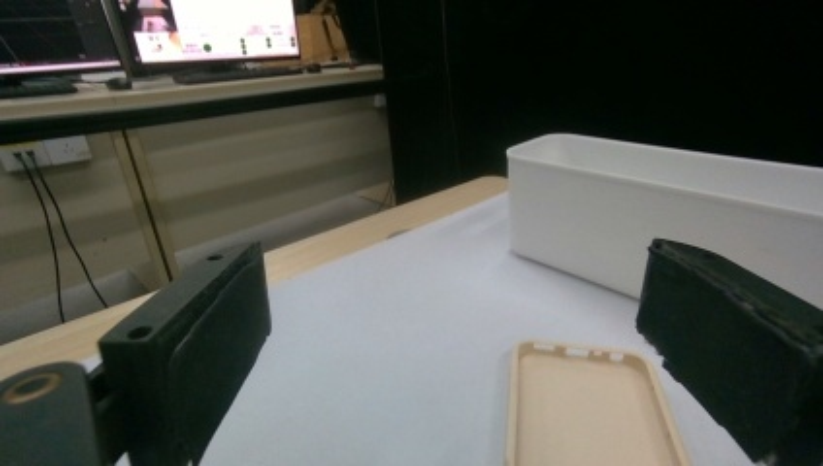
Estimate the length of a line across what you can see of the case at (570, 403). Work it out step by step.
Physical size ~ 8.4 cm
Opposite edges: (509, 403), (666, 403)
Apparent size = 666 - 509 = 157 px
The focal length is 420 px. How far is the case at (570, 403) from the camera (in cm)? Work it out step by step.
Depth = focal length * physical size / apparent size = 420 * 8.4 / 157 = 22.5 cm
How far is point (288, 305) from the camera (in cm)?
32.2
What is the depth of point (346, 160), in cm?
169.0
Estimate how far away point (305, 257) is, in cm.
43.1
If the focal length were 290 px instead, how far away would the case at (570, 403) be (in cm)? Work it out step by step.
Depth = focal length * physical size / apparent size = 290 * 8.4 / 157 = 15.5 cm
